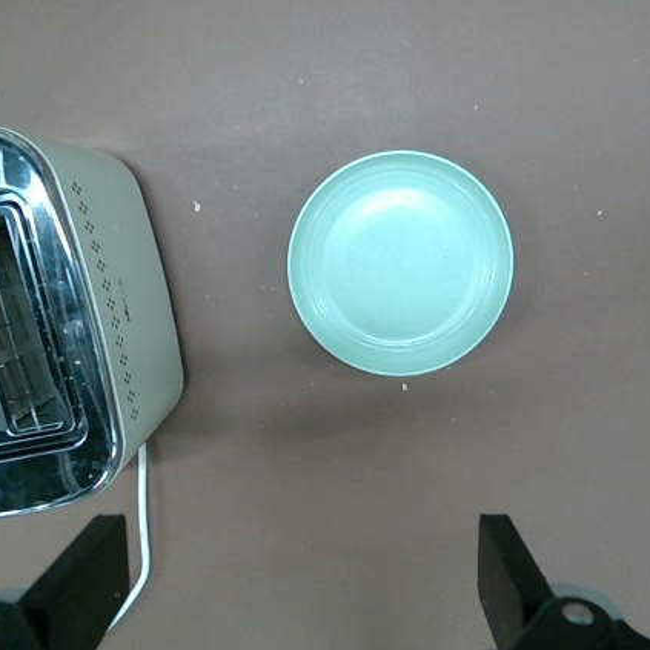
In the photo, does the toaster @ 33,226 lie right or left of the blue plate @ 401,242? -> left
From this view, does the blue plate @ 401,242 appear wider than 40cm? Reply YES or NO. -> NO
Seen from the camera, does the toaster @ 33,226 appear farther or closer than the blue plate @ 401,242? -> closer
